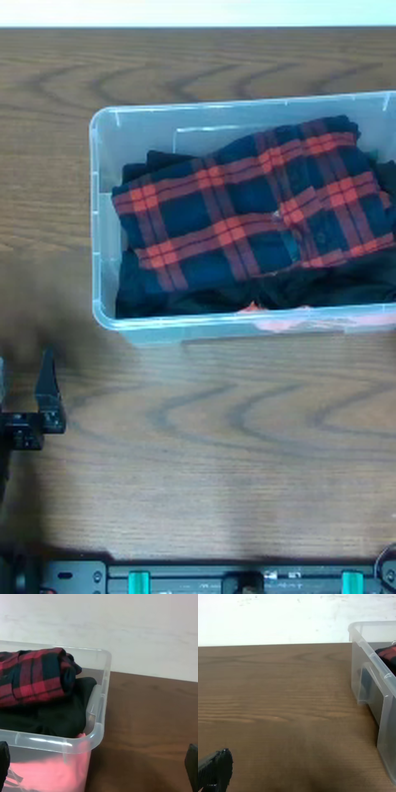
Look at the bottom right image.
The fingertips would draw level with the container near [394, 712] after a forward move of 10 centimeters.
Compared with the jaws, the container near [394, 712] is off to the right.
